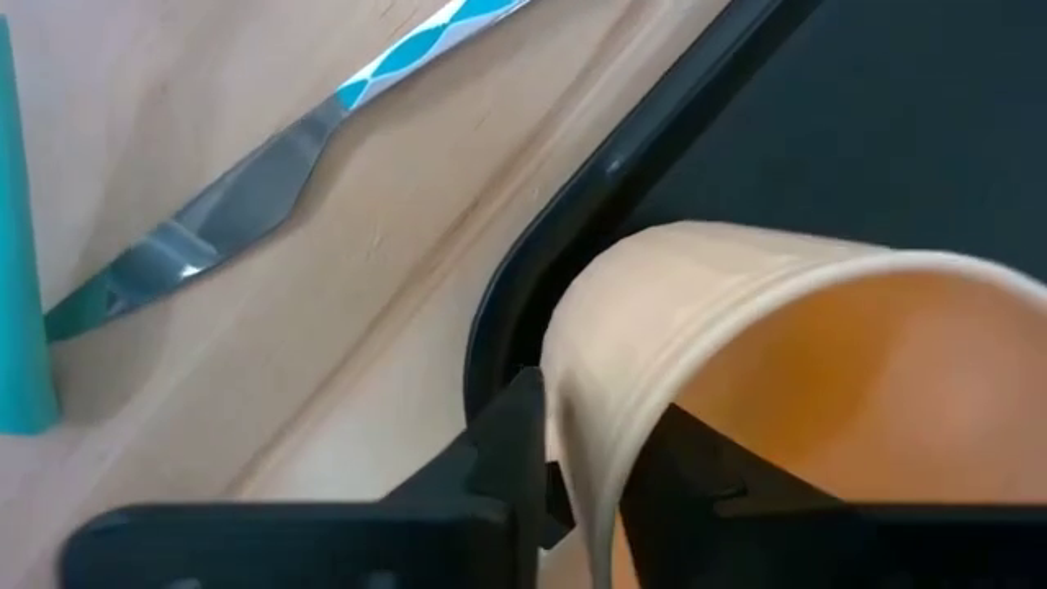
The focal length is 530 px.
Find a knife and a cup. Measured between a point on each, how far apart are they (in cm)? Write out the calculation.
Knife: pixel (241, 206), depth: about 15.0 cm
Cup: pixel (853, 352), depth: about 13.1 cm
Difference across the image: about 16.7 cm
Depth difference = 15.0 - 13.1 = 1.9 cm
Distance = sqrt(difference across the image^2 + depth difference^2) = sqrt(16.7^2 + 1.9^2) = 16.8 cm
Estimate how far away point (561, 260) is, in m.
0.146
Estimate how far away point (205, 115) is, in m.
0.143
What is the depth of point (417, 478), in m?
0.063
